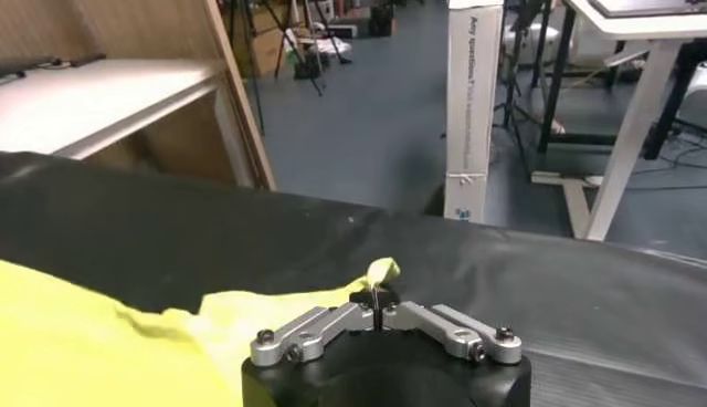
Estimate the camera's range to pixel (155, 363). Give it in meters. Answer: 0.251
How far is pixel (560, 168) away from pixel (155, 363) (meters)? Answer: 1.936
Roughly how much farther back than pixel (187, 189) is pixel (525, 61) (meters)? Answer: 2.619
the depth at pixel (556, 356) (meters)? Answer: 0.239
Pick the nearer of pixel (560, 168) and pixel (24, 83). Answer: pixel (24, 83)
Give the depth of pixel (132, 175) relative to the camera. Give it in meters. Answer: 0.510
Please give distance of pixel (132, 175) from pixel (187, 189). Give it in meters. Answer: 0.114
